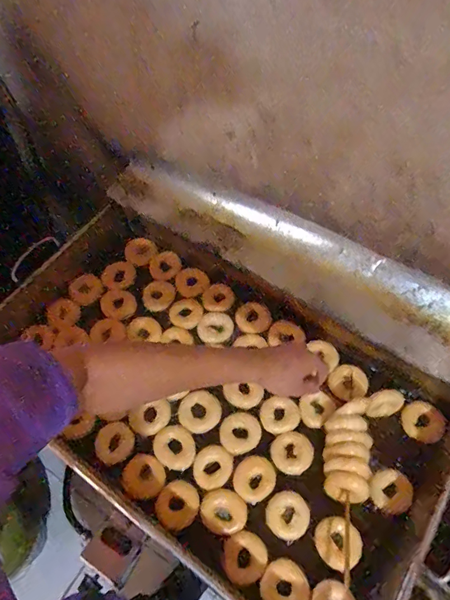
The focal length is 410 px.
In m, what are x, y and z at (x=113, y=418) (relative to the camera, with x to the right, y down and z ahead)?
(-0.209, 0.223, 0.772)

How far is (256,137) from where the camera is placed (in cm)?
72.0

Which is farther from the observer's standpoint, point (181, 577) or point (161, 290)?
point (161, 290)

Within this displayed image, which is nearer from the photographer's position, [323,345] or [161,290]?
[323,345]

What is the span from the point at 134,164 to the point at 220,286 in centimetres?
30.9

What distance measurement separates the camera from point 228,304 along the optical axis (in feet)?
2.962

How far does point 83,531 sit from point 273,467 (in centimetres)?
39.8

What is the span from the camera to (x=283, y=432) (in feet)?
2.506

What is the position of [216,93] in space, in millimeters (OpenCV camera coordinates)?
(-15, -352, 698)

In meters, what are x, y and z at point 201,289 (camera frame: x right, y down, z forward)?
(-0.053, -0.024, 0.917)

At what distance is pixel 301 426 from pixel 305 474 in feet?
0.272

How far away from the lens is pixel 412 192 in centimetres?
60.8

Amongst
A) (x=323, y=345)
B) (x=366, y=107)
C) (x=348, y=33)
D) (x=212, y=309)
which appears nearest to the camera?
(x=348, y=33)

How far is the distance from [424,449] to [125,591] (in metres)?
0.614

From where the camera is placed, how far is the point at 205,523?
27.53 inches

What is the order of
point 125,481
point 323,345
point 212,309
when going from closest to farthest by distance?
point 125,481, point 323,345, point 212,309

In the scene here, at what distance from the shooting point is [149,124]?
0.790 m

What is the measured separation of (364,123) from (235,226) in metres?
0.346

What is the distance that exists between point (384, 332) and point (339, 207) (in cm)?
24.4

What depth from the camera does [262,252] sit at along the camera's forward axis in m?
0.858

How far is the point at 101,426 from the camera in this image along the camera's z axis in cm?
76.4

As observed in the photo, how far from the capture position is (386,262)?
741 mm

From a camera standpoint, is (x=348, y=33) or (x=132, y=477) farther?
(x=132, y=477)
